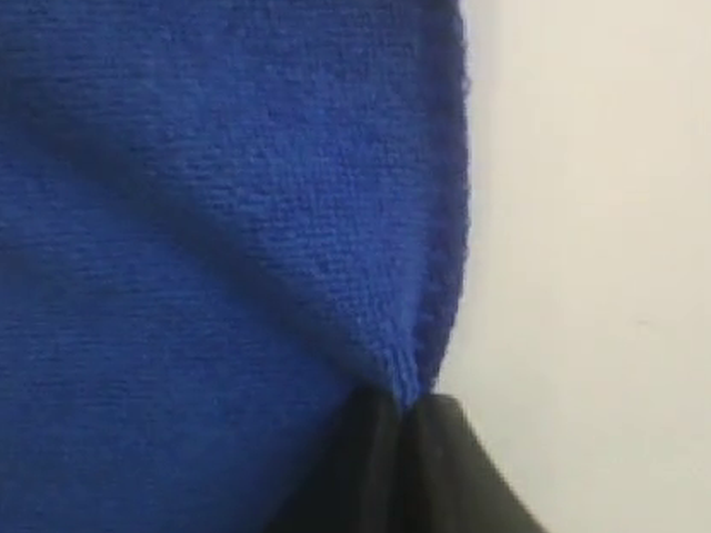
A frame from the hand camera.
What depth would a depth sensor at the camera report for the spot at (354, 163)? Roughly is fine.
Answer: ~0.12 metres
does the spot at (287, 315) sit further than 0.09 metres away from the lens
Answer: yep
how far away is the spot at (469, 178) from the camera in this shot
Roughly is fine.
Answer: ~0.12 metres
